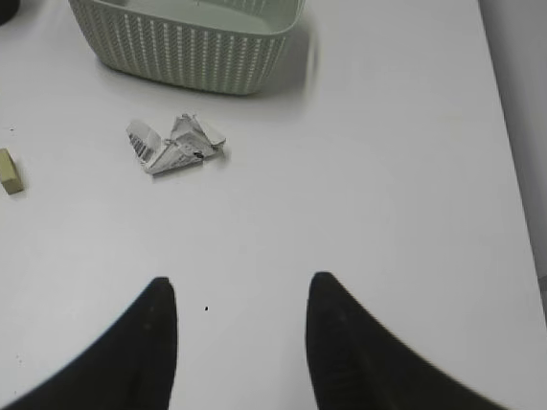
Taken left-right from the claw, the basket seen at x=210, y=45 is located 2.3 centimeters left.
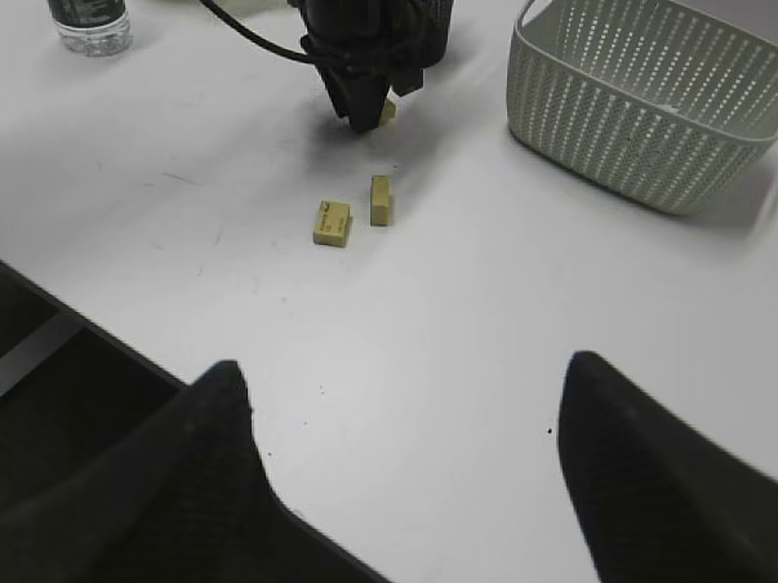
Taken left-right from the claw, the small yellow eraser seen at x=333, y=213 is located 4.7 centimeters left.
